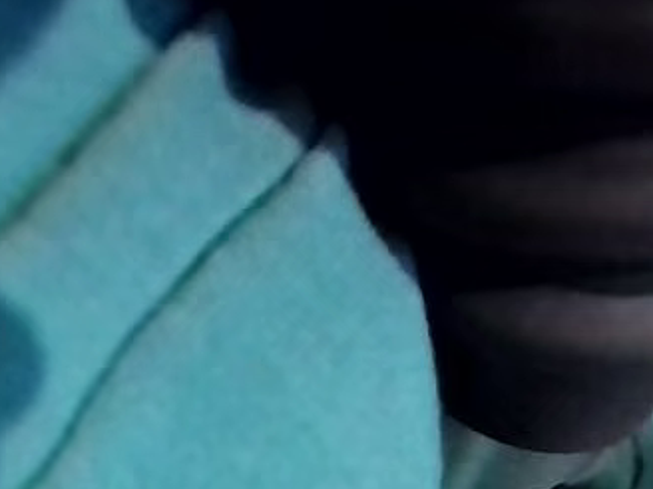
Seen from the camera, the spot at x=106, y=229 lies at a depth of 5.4cm.
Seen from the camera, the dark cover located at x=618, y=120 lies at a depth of 6.3cm.
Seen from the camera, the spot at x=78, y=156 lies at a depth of 5.5cm.
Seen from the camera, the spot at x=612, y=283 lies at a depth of 6.8cm.
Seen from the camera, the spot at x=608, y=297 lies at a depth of 6.9cm.
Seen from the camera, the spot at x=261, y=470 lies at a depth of 5.7cm.
